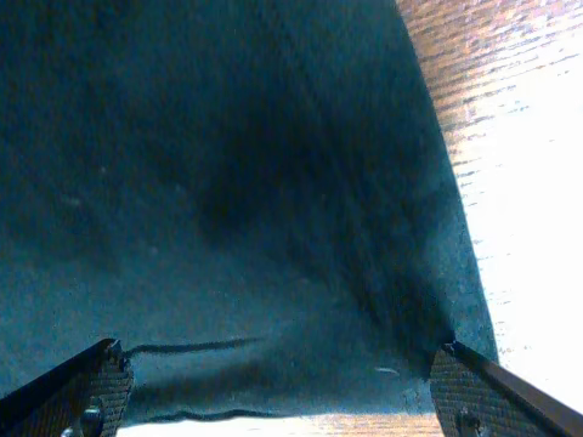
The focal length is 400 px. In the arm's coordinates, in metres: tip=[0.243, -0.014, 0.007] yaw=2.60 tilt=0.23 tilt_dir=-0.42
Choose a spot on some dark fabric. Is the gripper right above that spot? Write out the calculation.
Dark fabric: at (176, 182)
Going straight down, the gripper lands at: (293, 314)
Gap right in the image: about -0.031 m
Gap up in the image: about 0.036 m
Image right, in the arm's axes = (cos(yaw), sin(yaw)) = (cos(2.60), sin(2.60)) = (-0.857, 0.516)
Image up, in the arm's axes = (-sin(yaw), cos(yaw)) = (-0.516, -0.857)
Move = gap right * image right + gap up * image up = -0.031 * (-0.857, 0.516) + 0.036 * (-0.516, -0.857) = (0.008, -0.047) m
Goal = tip + move = (0.243, -0.014) + (0.008, -0.047) = (0.251, -0.061) m
Distance to move = sqrt(0.008^2 + (-0.047)^2) = 0.048 m
Lined up (within 0.02 m)? 0.048 >= 0.02, so no
